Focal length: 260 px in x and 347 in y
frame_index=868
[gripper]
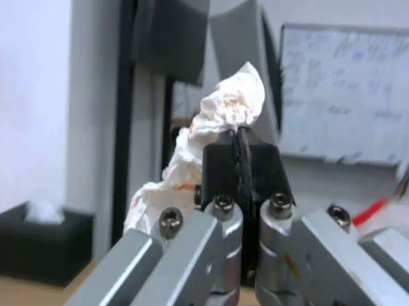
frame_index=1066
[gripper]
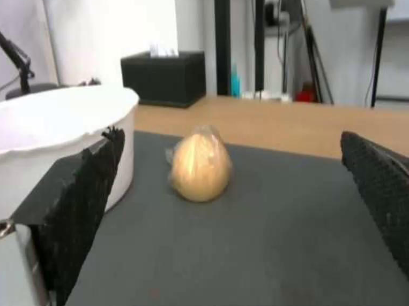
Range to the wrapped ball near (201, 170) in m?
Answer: Depth: 0.32m.
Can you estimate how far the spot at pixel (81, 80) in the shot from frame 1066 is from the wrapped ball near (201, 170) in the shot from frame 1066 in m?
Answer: Just about 0.80m.
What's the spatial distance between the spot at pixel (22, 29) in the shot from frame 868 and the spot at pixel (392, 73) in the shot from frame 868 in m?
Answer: About 2.90m apart.
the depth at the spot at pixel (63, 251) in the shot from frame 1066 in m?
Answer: Around 0.08m.
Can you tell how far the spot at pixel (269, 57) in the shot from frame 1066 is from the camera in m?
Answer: 1.66m, roughly.
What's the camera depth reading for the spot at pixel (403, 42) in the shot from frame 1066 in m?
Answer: That's 2.23m.
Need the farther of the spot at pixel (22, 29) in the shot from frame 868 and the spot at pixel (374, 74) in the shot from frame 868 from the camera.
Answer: The spot at pixel (374, 74) in the shot from frame 868 lies farther out.
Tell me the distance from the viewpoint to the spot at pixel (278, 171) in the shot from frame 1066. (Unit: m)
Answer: 0.38m or so.
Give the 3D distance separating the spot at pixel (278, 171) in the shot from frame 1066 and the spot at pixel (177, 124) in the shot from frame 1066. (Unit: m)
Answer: About 0.26m.
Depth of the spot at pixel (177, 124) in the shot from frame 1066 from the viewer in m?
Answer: Looks like 0.57m.
